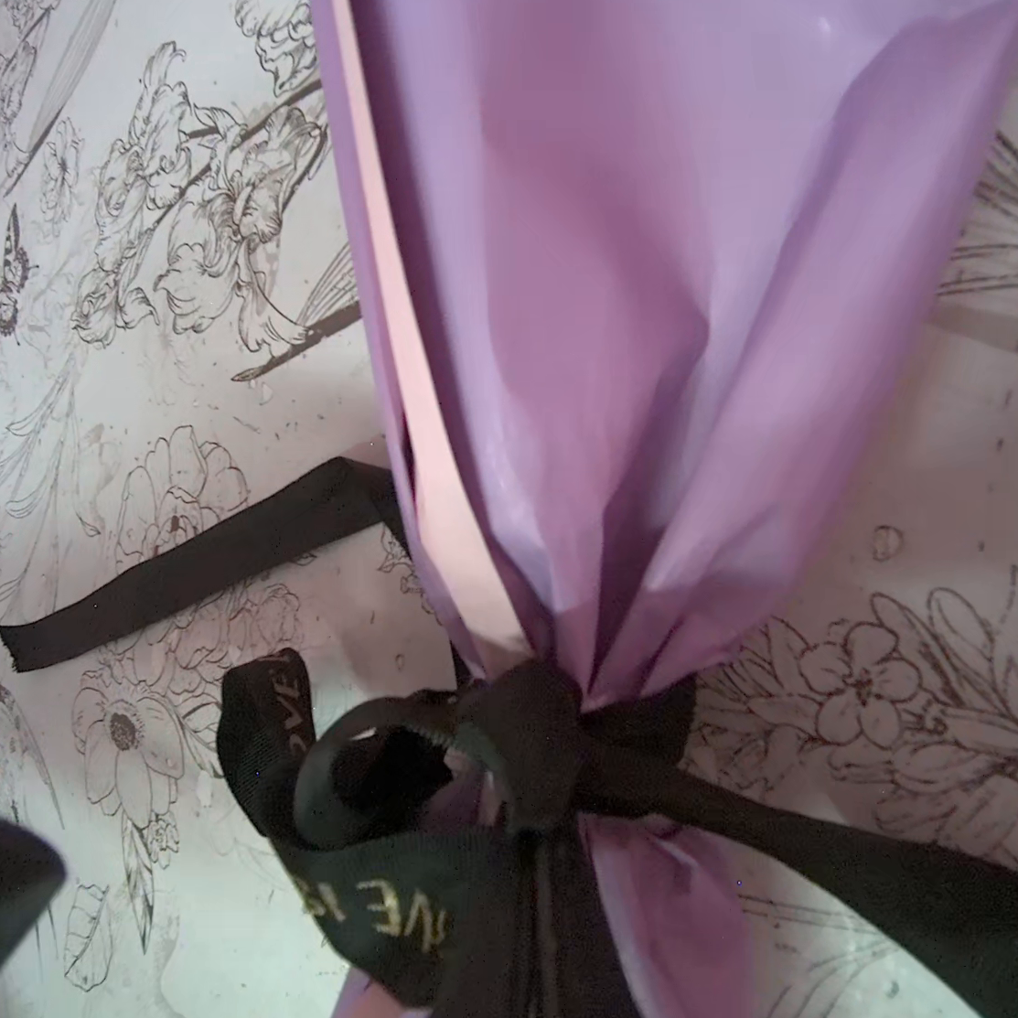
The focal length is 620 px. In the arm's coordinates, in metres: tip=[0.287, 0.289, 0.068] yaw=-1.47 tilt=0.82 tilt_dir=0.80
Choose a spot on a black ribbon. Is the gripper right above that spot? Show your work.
Black ribbon: at (464, 914)
Spot straight below the gripper: (665, 740)
Gap right in the image ≈ 0.008 m (measured parallel to the ground, though from here the point appears left of the landing spot)
Gap up in the image ≈ 0.001 m
Image right, in the arm's axes = (cos(yaw), sin(yaw)) = (cos(-1.47), sin(-1.47)) = (0.101, -0.995)
Image up, in the arm's axes = (-sin(yaw), cos(yaw)) = (0.995, 0.101)
Move = gap right × image right + gap up × image up = 0.008 × (0.101, -0.995) + 0.001 × (0.995, 0.101) = (0.002, -0.008) m
Target = tip + move = (0.287, 0.289) + (0.002, -0.008) = (0.289, 0.281) m
Length of the move = √(0.002² + (-0.008)²) = 0.008 m
Lined up (within 0.02 m)? 0.008 < 0.02, so yes
